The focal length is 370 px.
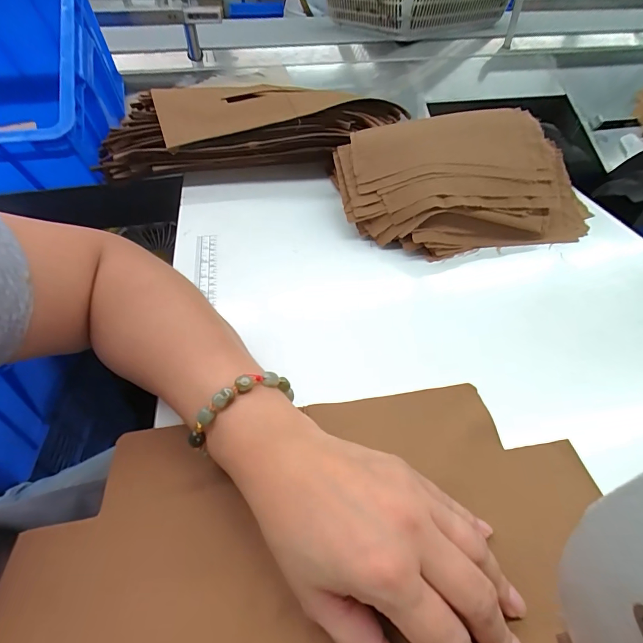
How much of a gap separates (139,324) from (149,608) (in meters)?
0.16

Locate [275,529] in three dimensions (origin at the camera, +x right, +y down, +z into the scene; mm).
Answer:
(-23, 107, 188)

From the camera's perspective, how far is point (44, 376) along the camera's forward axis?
62.4 cm

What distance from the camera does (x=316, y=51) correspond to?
0.79 meters

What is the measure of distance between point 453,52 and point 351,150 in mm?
659

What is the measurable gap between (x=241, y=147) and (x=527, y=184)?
0.35m

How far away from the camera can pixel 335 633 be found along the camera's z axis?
6.89 inches

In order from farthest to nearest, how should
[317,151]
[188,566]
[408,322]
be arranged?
1. [317,151]
2. [408,322]
3. [188,566]

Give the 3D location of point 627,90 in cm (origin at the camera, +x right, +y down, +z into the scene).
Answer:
(80.0, -60.5, 96.0)

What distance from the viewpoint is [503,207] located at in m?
0.41

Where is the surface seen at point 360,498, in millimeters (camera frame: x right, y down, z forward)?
(19, 87, 181)

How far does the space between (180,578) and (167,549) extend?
0.060 feet

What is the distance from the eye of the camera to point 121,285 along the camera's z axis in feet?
0.84

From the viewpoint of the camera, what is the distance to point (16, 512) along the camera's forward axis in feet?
1.10

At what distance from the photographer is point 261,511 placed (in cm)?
19.4

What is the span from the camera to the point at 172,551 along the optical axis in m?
0.21

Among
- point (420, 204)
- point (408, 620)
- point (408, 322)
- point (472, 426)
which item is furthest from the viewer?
point (408, 322)

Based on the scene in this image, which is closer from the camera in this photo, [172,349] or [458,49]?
[172,349]

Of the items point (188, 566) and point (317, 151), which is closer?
point (188, 566)

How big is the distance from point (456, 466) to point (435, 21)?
96.3cm

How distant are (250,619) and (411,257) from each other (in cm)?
34.0

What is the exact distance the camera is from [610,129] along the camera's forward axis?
2.587 feet

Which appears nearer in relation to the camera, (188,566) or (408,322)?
(188,566)
